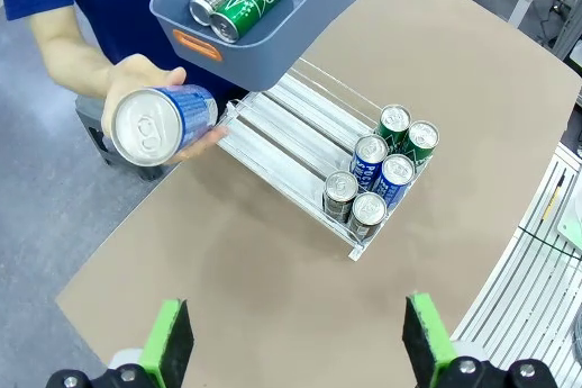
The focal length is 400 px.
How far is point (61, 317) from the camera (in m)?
1.47
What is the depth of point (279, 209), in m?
0.73
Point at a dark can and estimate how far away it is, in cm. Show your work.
Position in the image: (339, 186)
Opposite edges: (324, 190), (352, 200)
Size in the image = sqrt((352 - 324)^2 + (200 - 190)^2) = 30 px
Real size ≈ 4.4 cm
Depth = focal length * real size / size in the image = 400 * 4.4 / 30 = 58.7 cm
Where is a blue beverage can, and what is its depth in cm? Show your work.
Position in the image: (398, 167)
Opposite edges: (382, 197), (406, 156)
Size in the image = sqrt((406 - 382)^2 + (197 - 156)^2) = 48 px
Real size ≈ 7.6 cm
Depth = focal length * real size / size in the image = 400 * 7.6 / 48 = 63.3 cm
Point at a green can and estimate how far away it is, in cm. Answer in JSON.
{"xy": [255, 0], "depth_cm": 52.3}
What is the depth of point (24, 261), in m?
1.56
